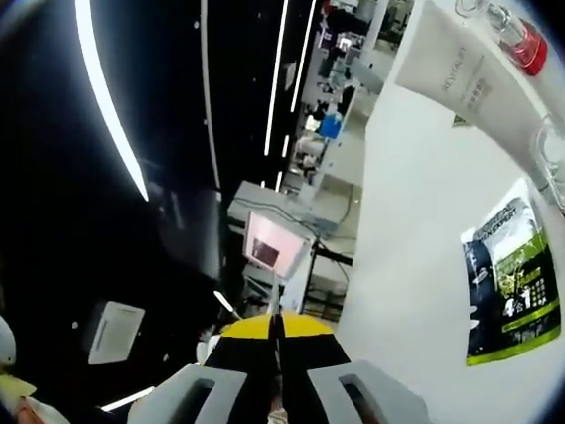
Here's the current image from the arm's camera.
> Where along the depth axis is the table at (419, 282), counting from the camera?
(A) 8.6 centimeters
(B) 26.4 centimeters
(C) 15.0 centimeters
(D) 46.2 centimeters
(B)
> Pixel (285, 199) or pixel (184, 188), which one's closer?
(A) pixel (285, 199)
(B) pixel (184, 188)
(B)
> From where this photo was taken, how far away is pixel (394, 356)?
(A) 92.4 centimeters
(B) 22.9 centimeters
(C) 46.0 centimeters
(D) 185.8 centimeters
(B)
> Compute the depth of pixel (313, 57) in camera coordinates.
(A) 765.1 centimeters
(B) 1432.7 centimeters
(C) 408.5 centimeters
(C)
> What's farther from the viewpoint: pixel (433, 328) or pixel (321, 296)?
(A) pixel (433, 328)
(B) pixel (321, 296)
(B)
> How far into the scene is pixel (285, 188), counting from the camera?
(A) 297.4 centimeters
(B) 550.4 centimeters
(B)
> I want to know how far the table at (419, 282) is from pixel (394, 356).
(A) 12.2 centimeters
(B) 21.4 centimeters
(A)
